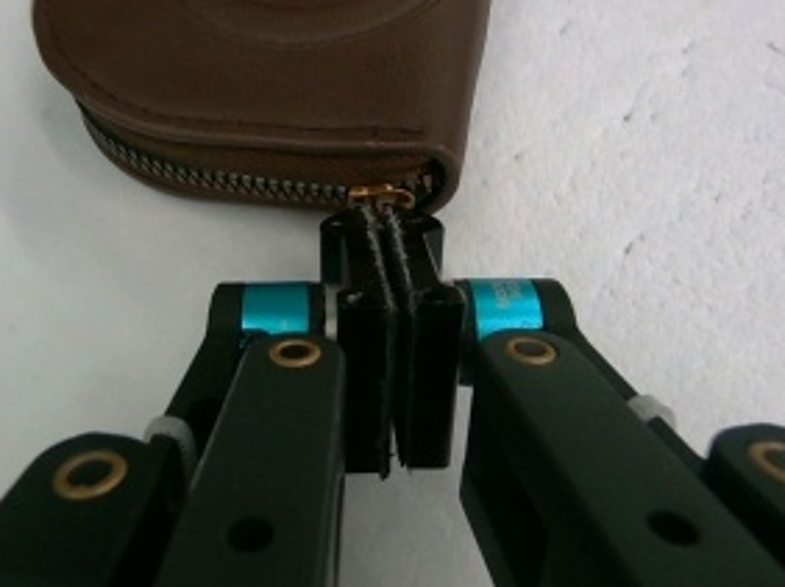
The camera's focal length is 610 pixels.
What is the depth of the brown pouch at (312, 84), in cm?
10.2
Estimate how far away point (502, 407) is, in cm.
6.6
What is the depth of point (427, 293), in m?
0.082
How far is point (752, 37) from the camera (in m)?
0.140
